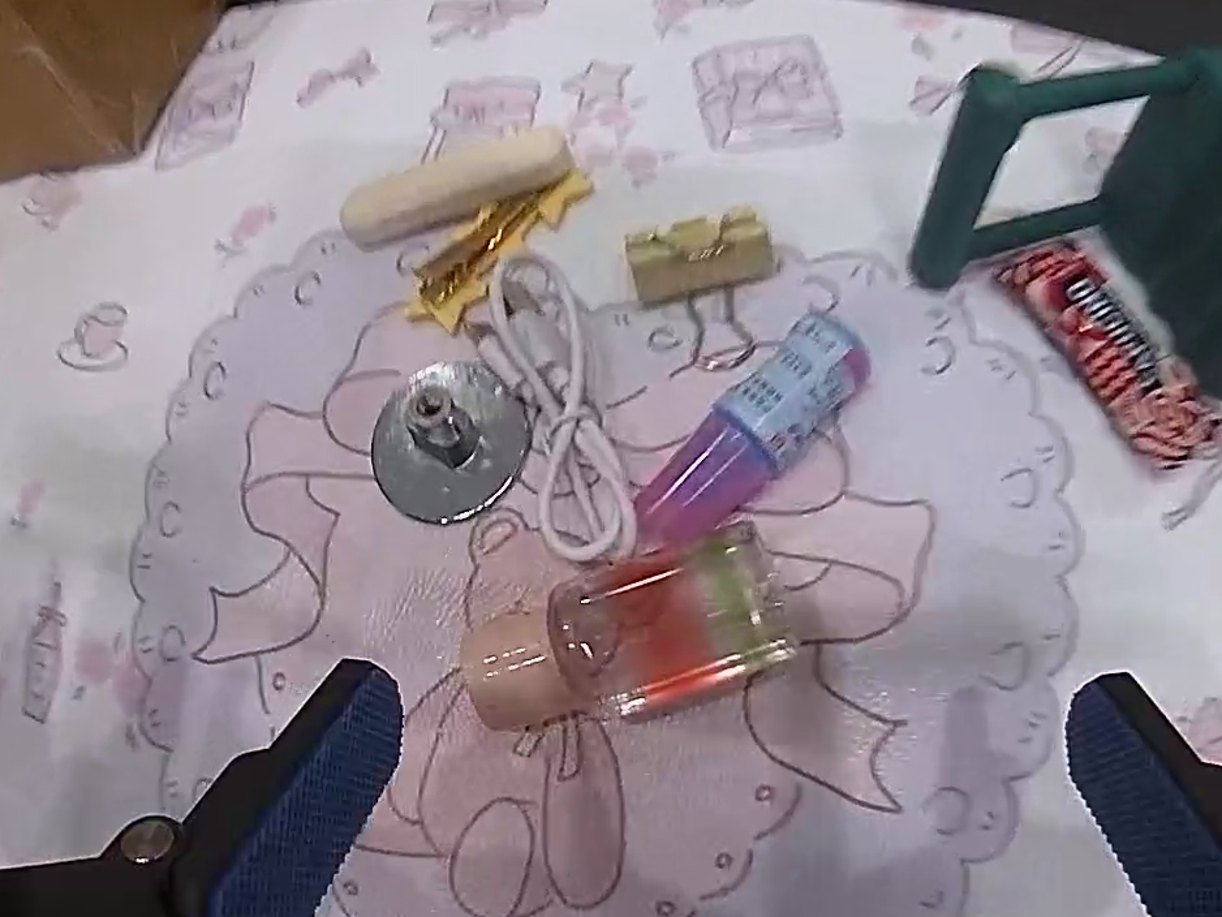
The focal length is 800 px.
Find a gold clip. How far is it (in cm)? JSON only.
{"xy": [700, 255], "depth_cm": 17.5}
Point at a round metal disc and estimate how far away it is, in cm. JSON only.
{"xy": [450, 442], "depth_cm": 16.9}
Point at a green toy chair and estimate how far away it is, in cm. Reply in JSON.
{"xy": [1186, 220], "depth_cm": 15.4}
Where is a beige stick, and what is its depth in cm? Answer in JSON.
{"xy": [456, 201], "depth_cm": 18.5}
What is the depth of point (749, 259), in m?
0.18
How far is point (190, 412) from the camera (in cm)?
17.8
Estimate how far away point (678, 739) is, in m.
0.15
